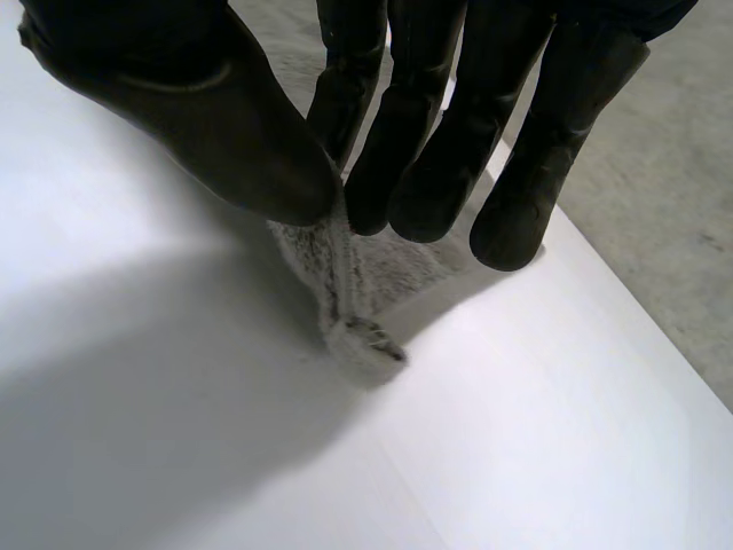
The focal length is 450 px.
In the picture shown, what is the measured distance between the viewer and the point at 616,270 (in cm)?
60.6

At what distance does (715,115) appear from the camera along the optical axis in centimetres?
51.5

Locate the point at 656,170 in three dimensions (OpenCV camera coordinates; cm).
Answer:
(36.7, -12.6, 55.7)

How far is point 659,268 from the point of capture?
22.70 inches

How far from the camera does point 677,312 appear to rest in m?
0.575

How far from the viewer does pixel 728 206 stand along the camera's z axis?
524mm

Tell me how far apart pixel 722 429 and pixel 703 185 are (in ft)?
0.920

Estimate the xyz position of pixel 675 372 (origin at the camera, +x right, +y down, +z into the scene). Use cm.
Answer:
(35.4, 11.5, 50.6)

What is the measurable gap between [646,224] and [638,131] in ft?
0.385

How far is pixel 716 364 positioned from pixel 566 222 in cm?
25.4

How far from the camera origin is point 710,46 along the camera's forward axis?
50.6cm

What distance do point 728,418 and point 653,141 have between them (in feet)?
1.138

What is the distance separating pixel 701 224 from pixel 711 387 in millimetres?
210

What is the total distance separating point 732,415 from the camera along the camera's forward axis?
55.5 cm

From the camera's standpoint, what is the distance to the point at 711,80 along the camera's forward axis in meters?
0.510

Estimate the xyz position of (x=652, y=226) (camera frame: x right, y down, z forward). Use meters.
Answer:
(0.371, -0.057, 0.572)

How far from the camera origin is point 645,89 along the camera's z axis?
54.7 cm

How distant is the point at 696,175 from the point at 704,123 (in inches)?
2.37
